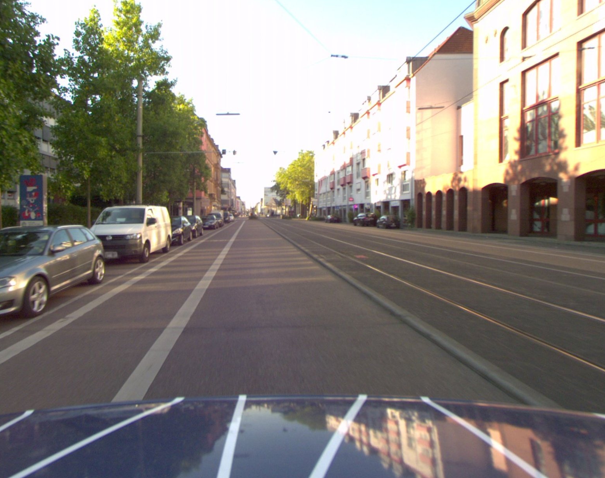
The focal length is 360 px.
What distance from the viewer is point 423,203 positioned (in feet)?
121

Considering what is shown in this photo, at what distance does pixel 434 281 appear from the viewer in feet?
35.2

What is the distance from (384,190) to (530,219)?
64.8 feet

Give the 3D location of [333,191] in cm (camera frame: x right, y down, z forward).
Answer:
(537, -980, 7434)

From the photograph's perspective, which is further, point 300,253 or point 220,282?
point 300,253

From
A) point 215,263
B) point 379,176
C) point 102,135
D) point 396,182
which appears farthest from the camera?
point 379,176

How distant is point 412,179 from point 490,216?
30.2 ft

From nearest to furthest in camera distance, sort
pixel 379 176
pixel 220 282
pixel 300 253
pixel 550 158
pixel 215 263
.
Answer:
pixel 220 282, pixel 215 263, pixel 300 253, pixel 550 158, pixel 379 176

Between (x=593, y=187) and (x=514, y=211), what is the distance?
3.92 metres

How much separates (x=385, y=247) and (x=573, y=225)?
945 cm

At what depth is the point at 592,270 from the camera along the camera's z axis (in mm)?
15807

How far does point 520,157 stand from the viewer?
2460 centimetres

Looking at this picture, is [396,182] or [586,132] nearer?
[586,132]

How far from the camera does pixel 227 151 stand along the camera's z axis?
2339cm

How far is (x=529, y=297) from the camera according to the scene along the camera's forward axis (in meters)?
9.20

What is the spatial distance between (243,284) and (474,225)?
78.4 feet

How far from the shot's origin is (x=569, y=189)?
70.2ft

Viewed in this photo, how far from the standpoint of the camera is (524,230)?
24.9 m

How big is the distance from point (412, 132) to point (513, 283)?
103 feet

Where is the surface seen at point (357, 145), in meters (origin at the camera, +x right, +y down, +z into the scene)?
(8.09, -14.92, 57.87)

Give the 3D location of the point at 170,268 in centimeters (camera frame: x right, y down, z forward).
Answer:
(-420, 92, 1061)

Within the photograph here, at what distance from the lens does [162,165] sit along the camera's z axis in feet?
102

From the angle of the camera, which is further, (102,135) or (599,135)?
(599,135)
